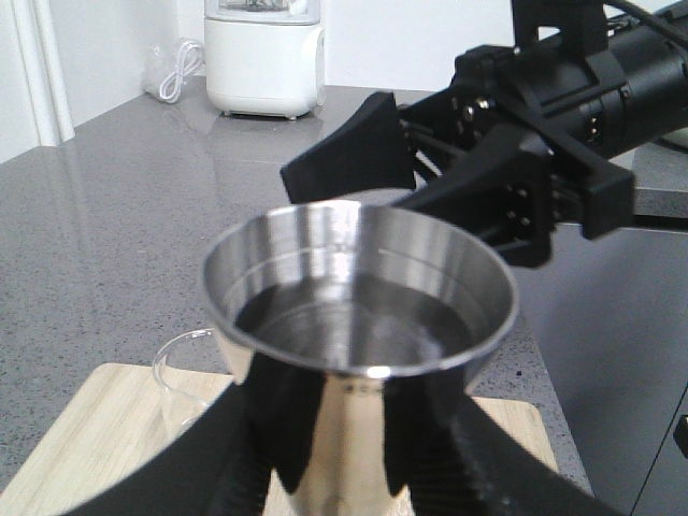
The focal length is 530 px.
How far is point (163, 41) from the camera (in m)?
1.04
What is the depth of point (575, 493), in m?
0.06
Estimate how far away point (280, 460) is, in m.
0.09
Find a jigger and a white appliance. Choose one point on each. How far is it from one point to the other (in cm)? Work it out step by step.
Jigger: at (359, 316), depth ≈ 11.5 cm
White appliance: at (263, 43), depth ≈ 83.0 cm
Offset in the image plane ≈ 34.4 cm
Depth offset = 83.0 - 11.5 = 71.5 cm
Distance = sqrt(offset in the image plane^2 + depth offset^2) = sqrt(34.4^2 + 71.5^2) = 79.3 cm
